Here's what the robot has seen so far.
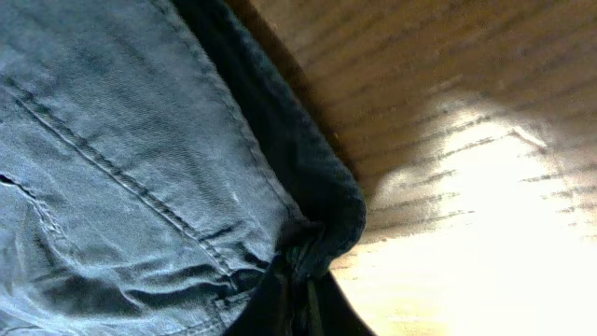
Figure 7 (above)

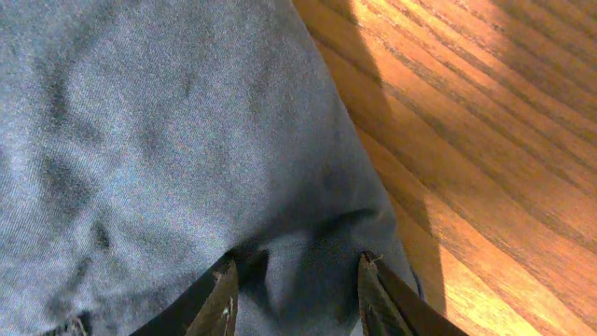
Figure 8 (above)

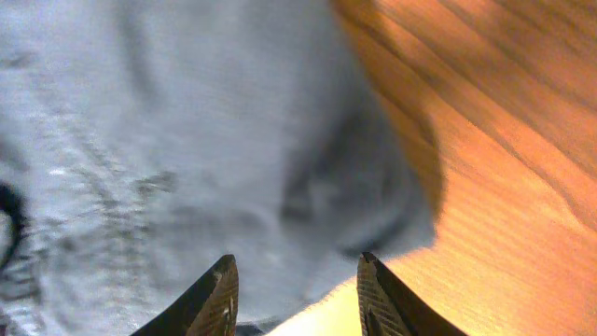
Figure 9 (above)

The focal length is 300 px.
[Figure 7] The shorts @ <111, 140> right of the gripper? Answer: nope
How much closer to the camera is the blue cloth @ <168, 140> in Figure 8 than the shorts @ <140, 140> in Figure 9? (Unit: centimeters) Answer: 6.5cm
